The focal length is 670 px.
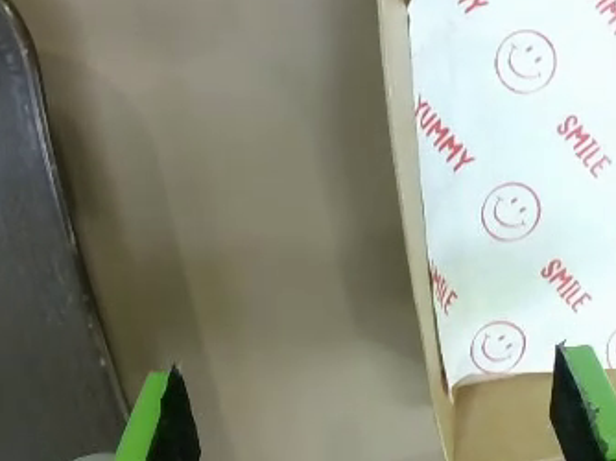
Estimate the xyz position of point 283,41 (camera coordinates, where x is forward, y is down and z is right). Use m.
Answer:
(0.176, -0.051, -0.007)

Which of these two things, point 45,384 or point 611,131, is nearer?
point 611,131

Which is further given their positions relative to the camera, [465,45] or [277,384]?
[277,384]

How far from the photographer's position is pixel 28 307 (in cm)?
19.7

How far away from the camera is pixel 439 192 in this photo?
0.618 feet

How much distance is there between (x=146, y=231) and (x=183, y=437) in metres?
0.078

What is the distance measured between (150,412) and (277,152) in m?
0.087

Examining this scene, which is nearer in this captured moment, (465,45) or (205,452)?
(465,45)

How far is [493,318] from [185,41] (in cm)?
12.3

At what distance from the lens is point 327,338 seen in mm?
204

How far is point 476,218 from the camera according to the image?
0.191 meters

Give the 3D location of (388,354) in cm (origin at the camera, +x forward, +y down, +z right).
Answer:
(20.6, 3.9, 2.4)

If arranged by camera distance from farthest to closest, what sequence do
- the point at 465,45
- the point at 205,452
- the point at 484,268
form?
1. the point at 205,452
2. the point at 484,268
3. the point at 465,45

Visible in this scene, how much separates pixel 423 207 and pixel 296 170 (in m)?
0.037

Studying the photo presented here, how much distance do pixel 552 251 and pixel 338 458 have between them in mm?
99

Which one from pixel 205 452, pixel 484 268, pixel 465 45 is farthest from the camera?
pixel 205 452

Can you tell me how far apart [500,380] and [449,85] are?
0.322ft

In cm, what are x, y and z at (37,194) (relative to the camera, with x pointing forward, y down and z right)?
(18.5, -0.9, -7.9)

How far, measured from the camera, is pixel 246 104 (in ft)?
0.594

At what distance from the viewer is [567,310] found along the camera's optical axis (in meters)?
0.200

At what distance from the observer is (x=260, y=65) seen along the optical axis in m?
0.178

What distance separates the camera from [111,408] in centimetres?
20.8

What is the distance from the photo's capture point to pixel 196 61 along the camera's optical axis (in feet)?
0.582
